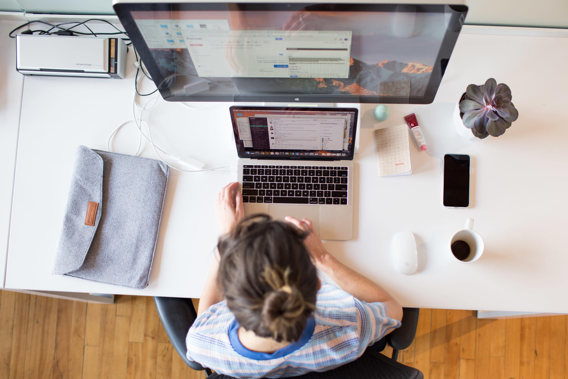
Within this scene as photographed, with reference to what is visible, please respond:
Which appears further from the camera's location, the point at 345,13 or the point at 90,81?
the point at 90,81

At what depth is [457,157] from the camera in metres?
1.00

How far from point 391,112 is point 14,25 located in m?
1.27

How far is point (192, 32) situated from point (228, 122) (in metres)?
0.41

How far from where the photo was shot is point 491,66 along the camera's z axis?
104 centimetres

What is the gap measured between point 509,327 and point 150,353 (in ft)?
5.64

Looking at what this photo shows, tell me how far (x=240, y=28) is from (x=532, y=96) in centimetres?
94

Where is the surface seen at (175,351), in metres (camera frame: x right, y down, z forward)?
(-0.53, 0.79, 1.61)

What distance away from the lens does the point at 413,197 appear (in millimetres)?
999

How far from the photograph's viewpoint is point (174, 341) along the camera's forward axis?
101 cm

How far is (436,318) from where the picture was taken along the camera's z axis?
1591mm

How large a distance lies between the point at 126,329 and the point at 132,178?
3.23ft

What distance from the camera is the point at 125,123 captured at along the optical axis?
41.8 inches

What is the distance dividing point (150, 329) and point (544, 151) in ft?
5.72

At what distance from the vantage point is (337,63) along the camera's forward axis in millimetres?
744

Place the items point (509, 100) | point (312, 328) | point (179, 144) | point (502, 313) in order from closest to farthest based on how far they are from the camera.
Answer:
point (312, 328), point (509, 100), point (179, 144), point (502, 313)

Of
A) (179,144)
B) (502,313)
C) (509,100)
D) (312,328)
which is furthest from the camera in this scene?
(502,313)

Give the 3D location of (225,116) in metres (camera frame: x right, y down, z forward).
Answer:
(-0.19, -0.24, 1.07)

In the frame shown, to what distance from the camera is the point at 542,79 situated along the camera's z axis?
1.03m

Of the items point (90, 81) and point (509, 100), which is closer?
point (509, 100)

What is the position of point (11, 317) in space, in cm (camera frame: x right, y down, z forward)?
(-134, 63, 163)

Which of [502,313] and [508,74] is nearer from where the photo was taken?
[508,74]

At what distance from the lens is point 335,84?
832 millimetres
